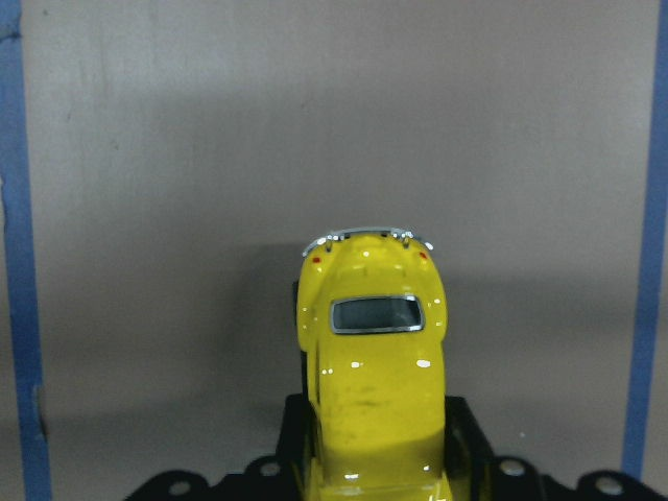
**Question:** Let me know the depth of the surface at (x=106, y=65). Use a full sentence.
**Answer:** The surface at (x=106, y=65) has a depth from the camera of 17.1 centimetres.

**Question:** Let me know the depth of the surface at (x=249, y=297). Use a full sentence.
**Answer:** The surface at (x=249, y=297) has a depth from the camera of 18.9 centimetres.

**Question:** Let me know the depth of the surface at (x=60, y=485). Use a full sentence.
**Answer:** The surface at (x=60, y=485) has a depth from the camera of 19.5 centimetres.

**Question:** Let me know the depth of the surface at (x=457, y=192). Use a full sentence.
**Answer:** The surface at (x=457, y=192) has a depth from the camera of 19.1 centimetres.

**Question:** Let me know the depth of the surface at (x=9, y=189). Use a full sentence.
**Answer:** The surface at (x=9, y=189) has a depth from the camera of 17.4 centimetres.

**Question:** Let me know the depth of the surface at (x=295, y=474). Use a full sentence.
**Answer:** The surface at (x=295, y=474) has a depth from the camera of 11.0 centimetres.

